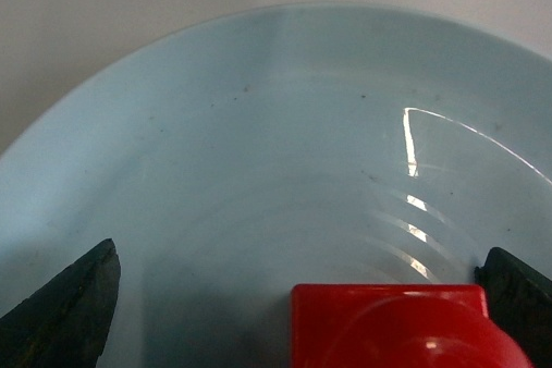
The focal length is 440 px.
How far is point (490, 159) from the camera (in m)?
0.113
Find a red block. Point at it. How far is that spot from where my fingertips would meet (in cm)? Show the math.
Where the fingertips would meet: pixel (299, 257), depth ≈ 10.1 cm
Red block: pixel (405, 353), depth ≈ 6.3 cm
Ahead = object depth - fingertip depth = 6.3 - 10.1 = -3.8 cm
Right of the fingertips ≈ 1.2 cm
Down from the fingertips ≈ 0.5 cm
Straight-line distance = √(ahead² + right² + down²) = √((-3.8)² + 1.2² + 0.5²) = 4.0 cm
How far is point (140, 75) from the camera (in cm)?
11.3
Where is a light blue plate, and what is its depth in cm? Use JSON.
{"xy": [231, 161], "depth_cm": 11.6}
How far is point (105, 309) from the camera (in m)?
0.088
